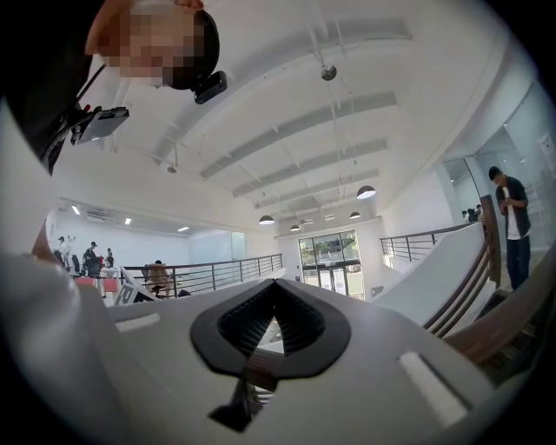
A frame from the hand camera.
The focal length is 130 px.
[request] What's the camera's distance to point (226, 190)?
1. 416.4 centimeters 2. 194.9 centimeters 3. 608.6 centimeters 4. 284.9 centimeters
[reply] 1
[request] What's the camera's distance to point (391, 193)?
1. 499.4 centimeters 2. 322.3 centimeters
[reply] 2
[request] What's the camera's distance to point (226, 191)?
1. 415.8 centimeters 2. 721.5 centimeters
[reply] 1
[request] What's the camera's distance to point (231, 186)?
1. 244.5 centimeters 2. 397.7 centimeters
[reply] 2
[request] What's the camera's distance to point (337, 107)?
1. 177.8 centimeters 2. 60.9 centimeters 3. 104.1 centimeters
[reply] 1
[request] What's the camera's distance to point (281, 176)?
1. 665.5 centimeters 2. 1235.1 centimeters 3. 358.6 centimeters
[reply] 3
